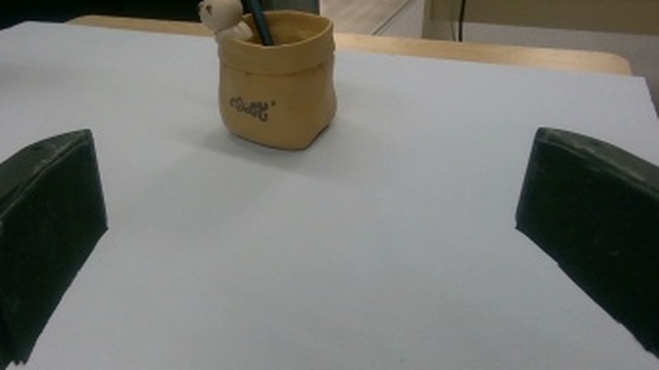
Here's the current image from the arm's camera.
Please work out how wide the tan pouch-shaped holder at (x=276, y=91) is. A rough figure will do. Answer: ~8 centimeters
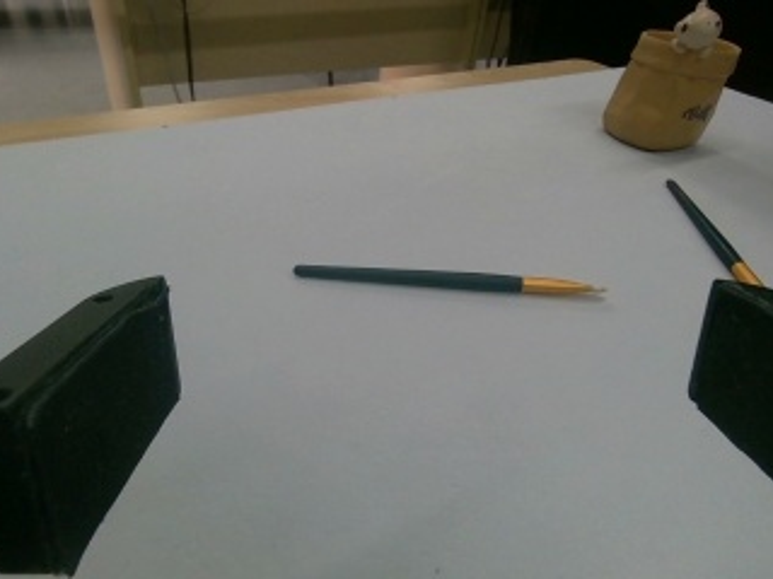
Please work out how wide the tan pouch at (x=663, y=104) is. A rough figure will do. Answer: ~8 centimeters
